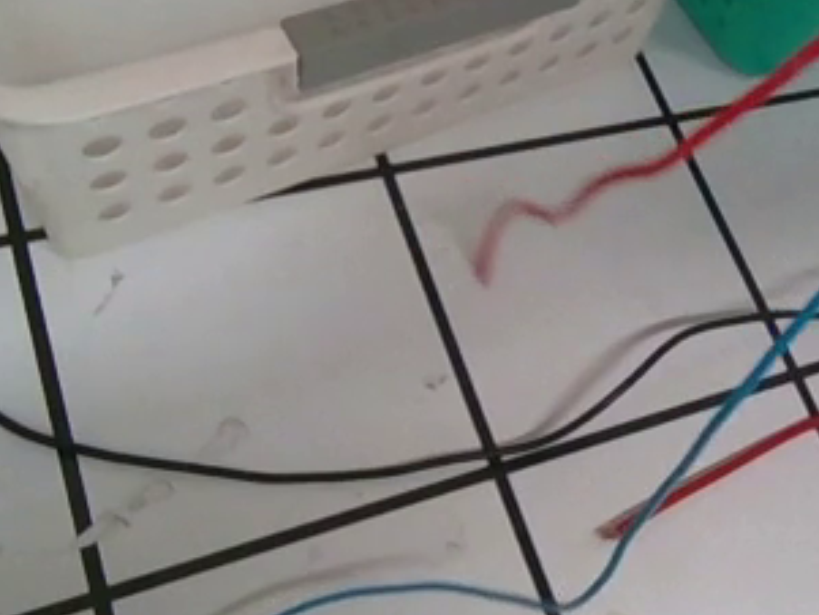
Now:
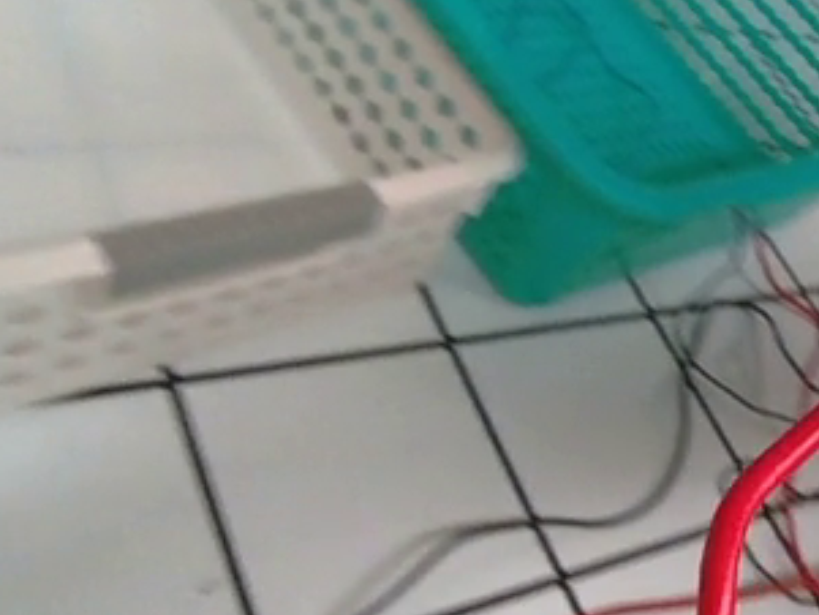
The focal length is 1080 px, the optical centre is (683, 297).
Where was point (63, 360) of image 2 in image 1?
[277, 153]
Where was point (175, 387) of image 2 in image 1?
[392, 177]
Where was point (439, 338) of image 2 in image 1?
[660, 116]
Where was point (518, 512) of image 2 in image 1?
[748, 305]
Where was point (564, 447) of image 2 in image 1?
[797, 232]
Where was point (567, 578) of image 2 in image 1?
[801, 374]
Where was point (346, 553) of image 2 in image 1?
[570, 347]
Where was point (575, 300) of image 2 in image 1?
[808, 67]
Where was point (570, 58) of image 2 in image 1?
out of view
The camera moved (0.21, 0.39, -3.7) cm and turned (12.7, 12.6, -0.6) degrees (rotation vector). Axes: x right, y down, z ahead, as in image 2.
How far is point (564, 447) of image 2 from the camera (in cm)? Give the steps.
Match in image 1: (797, 232)
Lens distortion: small
Without the rotation = (797, 232) rotated by (-12.7, -12.6, 0.6) degrees = (557, 474)
Parallax in y = 474 - 447 = 27 px
Pixels from centre = 474 - 297 = 177 px
Depth = (focal length · move down - pixels from centre · move ahead) / parallax = (1080 · 0.39 - 177 · (-3.7)) / 27 = (421.2 - (-654.9)) / 27 = 1076.1 / 27 = 39.9 cm
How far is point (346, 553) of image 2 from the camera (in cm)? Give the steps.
Match in image 1: (570, 347)
Lens distortion: small
Without the rotation = (570, 347) rotated by (-12.7, -12.6, 0.6) degrees = (308, 601)
Parallax in y = 601 - 553 = 48 px
Pixels from centre = 601 - 297 = 304 px
Depth = (focal length · move down - pixels from centre · move ahead) / parallax = (1080 · 0.39 - 304 · (-3.7)) / 48 = (421.2 - (-1124.8)) / 48 = 1546 / 48 = 32.2 cm
